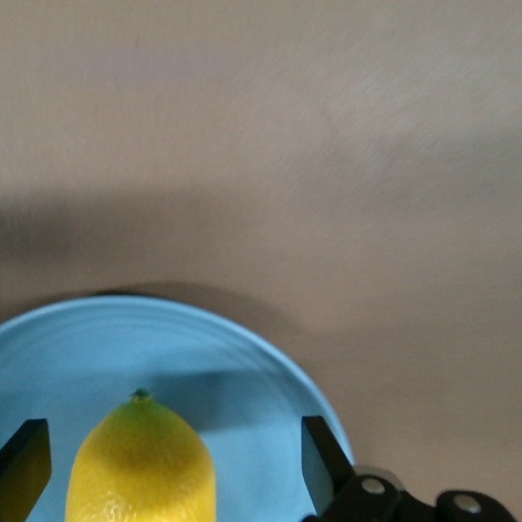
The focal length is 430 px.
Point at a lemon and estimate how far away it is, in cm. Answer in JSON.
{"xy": [142, 470], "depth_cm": 15.1}
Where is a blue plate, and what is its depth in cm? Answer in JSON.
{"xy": [70, 354], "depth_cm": 19.1}
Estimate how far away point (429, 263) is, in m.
0.186
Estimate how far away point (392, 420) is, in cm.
20.4
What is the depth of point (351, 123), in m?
0.174
